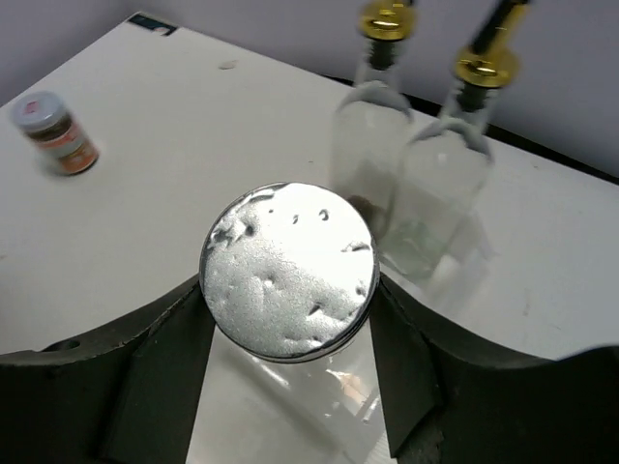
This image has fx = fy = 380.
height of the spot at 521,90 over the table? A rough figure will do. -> 0.05 meters
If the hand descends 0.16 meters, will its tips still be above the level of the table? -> yep
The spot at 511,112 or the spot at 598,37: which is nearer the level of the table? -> the spot at 511,112
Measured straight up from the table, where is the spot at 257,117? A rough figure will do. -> 0.00 meters
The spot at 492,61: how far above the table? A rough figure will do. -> 0.27 meters
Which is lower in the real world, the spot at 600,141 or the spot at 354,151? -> the spot at 600,141
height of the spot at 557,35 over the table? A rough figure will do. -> 0.14 meters
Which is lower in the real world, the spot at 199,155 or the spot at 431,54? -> the spot at 199,155
